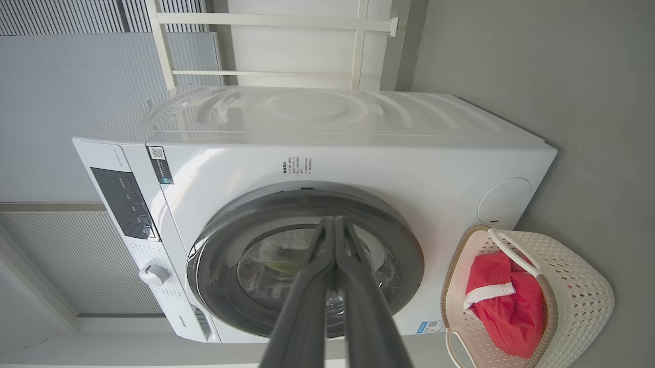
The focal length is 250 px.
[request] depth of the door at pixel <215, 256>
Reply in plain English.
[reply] Maybe 46.1 cm.
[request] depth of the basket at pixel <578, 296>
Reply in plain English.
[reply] Maybe 31.1 cm.
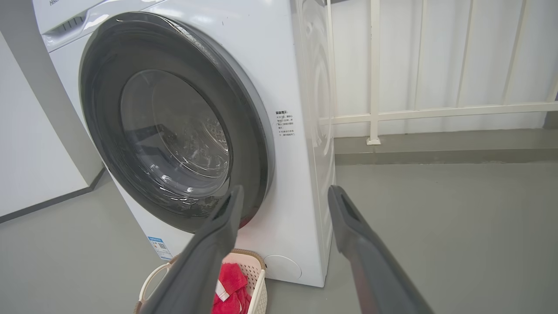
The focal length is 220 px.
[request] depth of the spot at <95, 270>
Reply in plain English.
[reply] Maybe 74.6 cm.
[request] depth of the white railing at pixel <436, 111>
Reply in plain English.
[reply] Maybe 104.0 cm.
